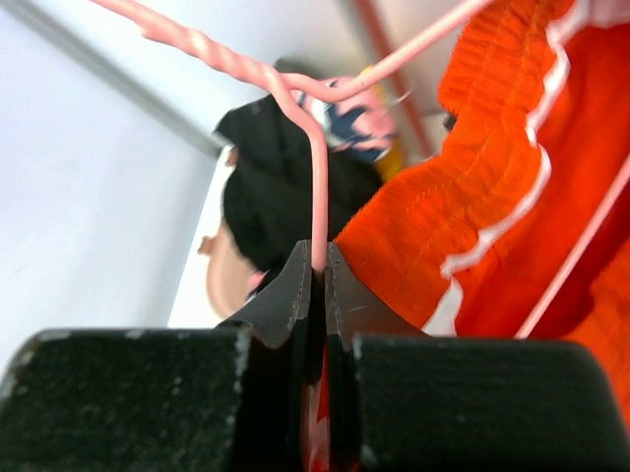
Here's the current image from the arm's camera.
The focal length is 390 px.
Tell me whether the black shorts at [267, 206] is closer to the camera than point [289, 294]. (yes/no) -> No
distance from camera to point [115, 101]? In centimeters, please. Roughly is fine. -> 72 centimeters
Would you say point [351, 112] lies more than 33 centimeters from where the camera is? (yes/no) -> Yes
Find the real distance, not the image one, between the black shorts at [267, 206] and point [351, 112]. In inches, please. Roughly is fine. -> 6 inches
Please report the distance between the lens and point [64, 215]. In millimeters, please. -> 645 millimeters
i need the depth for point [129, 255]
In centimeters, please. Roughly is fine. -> 74 centimeters
